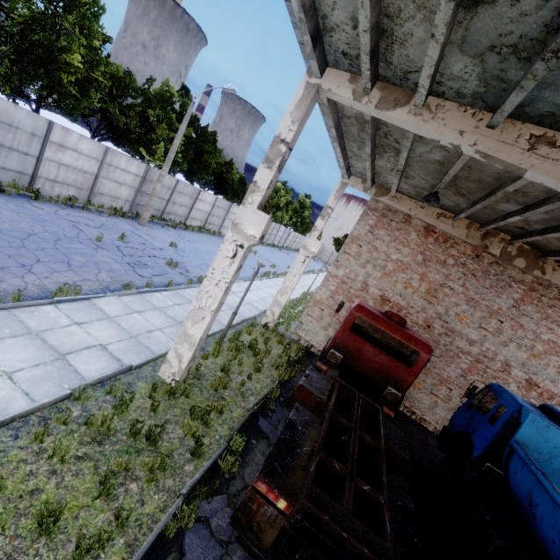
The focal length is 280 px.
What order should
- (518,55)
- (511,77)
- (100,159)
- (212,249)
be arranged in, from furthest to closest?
(212,249) > (100,159) > (511,77) > (518,55)

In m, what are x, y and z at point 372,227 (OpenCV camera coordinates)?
(4.22, -2.38, 12.80)

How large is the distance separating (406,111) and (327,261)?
70166mm

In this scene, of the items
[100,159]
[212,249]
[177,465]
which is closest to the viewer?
[177,465]

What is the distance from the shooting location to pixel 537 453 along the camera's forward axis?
269 inches

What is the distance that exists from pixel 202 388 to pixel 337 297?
7.88 metres

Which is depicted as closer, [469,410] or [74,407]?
[74,407]

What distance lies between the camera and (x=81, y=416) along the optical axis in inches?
208

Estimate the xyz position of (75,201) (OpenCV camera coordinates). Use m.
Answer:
(-11.63, -4.47, 16.02)

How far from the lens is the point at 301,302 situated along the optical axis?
20589mm

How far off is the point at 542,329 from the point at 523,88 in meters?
11.1

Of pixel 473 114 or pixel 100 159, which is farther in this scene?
pixel 100 159

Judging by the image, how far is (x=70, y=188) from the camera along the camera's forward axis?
15.7m

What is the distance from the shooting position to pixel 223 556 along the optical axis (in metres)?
4.39

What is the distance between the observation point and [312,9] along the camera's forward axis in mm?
4300

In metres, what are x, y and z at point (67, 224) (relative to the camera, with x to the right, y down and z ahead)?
(-9.80, -2.53, 13.00)

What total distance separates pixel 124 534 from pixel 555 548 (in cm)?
741

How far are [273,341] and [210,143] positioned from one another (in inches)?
920

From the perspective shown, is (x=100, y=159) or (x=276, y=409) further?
(x=100, y=159)

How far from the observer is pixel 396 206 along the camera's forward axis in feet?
38.6

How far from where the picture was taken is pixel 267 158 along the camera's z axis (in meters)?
6.09

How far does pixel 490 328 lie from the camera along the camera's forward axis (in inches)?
456

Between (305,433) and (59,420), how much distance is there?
14.5 feet
